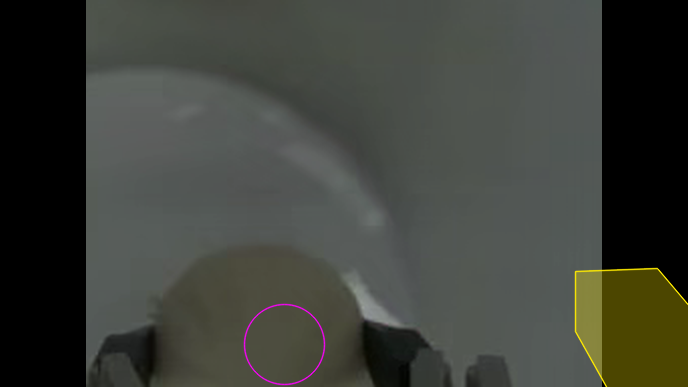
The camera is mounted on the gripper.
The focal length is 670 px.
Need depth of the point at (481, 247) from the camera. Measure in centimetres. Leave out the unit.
47.7

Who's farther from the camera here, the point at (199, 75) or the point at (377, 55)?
point at (377, 55)

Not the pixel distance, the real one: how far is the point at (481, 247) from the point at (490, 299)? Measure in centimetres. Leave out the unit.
3.7

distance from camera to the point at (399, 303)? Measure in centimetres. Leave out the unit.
42.5

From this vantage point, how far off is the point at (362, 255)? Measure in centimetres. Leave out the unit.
41.8

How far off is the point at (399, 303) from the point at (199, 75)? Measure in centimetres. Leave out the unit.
18.6

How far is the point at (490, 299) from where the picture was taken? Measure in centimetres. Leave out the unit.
47.9

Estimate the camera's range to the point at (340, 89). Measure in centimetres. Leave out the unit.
43.6

